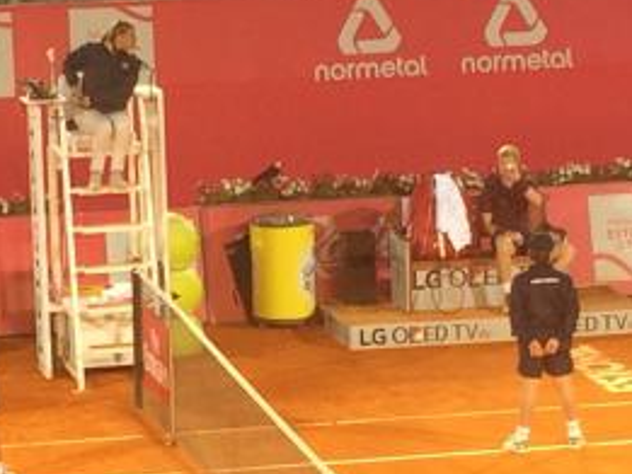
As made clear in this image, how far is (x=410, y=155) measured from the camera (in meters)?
25.5

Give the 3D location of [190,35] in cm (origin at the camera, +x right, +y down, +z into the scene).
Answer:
(-132, -212, 2488)

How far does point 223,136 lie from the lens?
2510 cm

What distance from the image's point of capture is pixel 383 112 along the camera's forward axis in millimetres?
25461

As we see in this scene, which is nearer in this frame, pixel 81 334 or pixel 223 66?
pixel 81 334

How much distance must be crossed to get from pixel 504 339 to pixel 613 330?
1.12 metres

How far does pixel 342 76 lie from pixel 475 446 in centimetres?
755

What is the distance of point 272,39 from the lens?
25.1m

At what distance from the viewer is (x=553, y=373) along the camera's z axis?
17967 millimetres

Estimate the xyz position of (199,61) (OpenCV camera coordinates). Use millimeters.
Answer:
(-1223, -1846, 24925)

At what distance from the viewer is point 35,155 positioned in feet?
70.7

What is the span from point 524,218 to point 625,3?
3.87 meters

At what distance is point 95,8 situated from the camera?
960 inches

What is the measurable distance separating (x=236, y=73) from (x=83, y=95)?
4.26m

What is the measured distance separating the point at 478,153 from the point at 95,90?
241 inches

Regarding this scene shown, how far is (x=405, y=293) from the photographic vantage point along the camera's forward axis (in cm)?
2343

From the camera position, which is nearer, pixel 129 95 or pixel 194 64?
pixel 129 95

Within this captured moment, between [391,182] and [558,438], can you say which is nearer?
[558,438]

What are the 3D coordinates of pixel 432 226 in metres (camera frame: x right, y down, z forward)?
(1.15, -0.11, 23.46)

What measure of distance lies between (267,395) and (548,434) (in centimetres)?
299

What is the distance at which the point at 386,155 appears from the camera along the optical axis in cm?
2548
